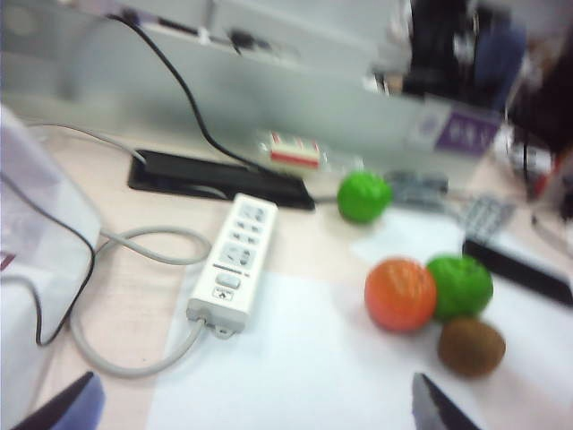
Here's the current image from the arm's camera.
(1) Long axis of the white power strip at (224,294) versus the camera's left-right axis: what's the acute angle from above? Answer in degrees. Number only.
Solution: 83
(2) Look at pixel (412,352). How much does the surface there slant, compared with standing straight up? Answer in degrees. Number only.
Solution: 88
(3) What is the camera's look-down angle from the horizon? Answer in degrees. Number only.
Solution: 32
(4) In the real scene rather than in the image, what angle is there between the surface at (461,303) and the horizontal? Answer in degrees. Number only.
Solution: 72
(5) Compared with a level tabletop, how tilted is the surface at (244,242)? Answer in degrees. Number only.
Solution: 1
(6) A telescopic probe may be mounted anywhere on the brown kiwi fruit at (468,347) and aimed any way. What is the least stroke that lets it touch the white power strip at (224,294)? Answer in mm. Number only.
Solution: 196
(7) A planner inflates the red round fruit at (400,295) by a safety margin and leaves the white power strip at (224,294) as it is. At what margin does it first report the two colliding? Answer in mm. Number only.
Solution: 109
